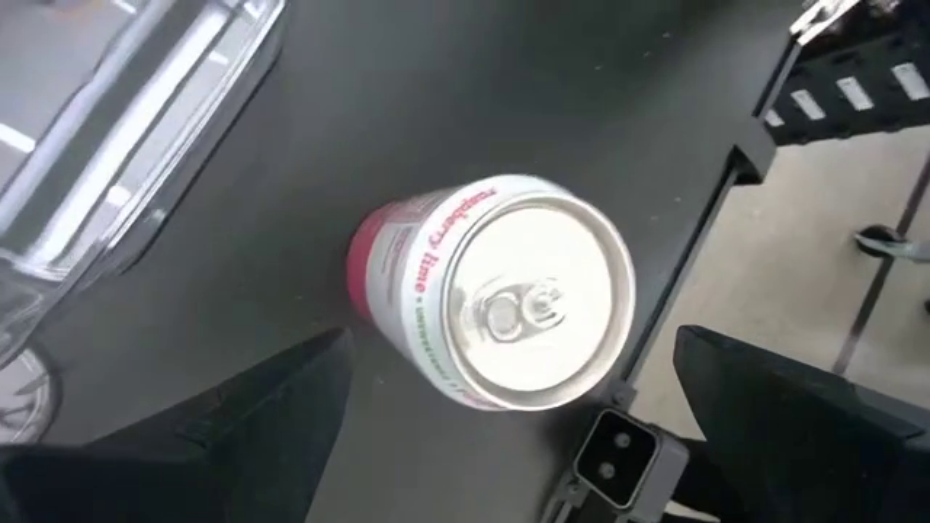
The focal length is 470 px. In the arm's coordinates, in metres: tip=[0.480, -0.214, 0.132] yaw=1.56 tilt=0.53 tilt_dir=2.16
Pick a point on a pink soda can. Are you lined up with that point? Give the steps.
Pink soda can: at (494, 299)
Where the gripper would land: (503, 345)
Gap right in the picture ≈ -0.002 m
Gap up in the picture ≈ 0.011 m
Picture right, in the arm's axes = (cos(yaw), sin(yaw)) = (cos(1.56), sin(1.56)) = (0.011, 1.000)
Picture up, in the arm's axes = (-sin(yaw), cos(yaw)) = (-1.000, 0.011)
Move = gap right × picture right + gap up × picture up = -0.002 × (0.011, 1.000) + 0.011 × (-1.000, 0.011) = (-0.011, -0.002) m
Goal = tip + move = (0.480, -0.214) + (-0.011, -0.002) = (0.469, -0.216) m
Length of the move = √((-0.011)² + (-0.002)²) = 0.011 m
Lined up (within 0.02 m)? 0.011 < 0.02, so yes
